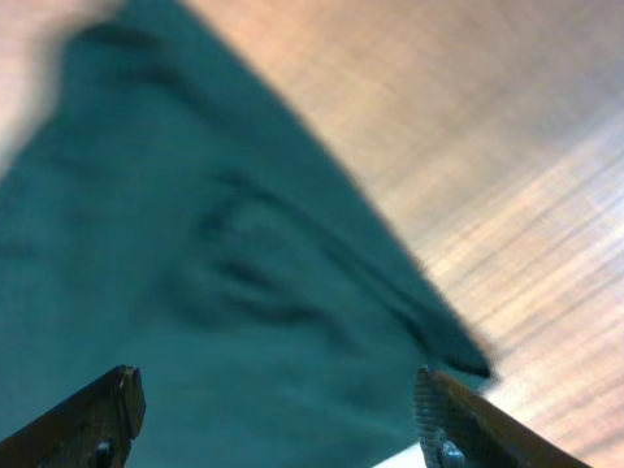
Query: The fabric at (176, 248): still ahead of the fingertips after they advance 7 centimetres in the direction they face?
Result: yep
Query: You're trying to reach the fabric. Move left or right?
Result: left
